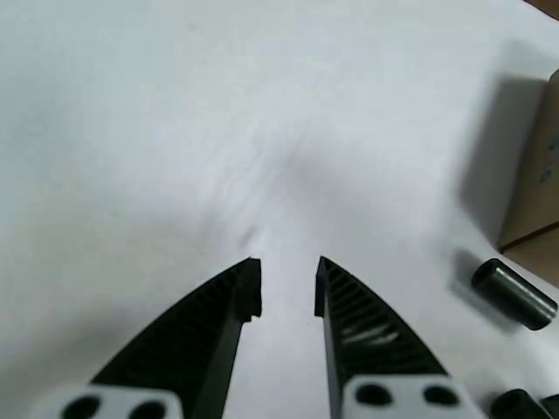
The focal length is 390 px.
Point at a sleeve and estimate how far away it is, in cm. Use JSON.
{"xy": [514, 294], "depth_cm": 18.5}
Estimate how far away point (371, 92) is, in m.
0.236
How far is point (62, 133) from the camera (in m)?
0.186
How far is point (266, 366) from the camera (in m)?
0.160
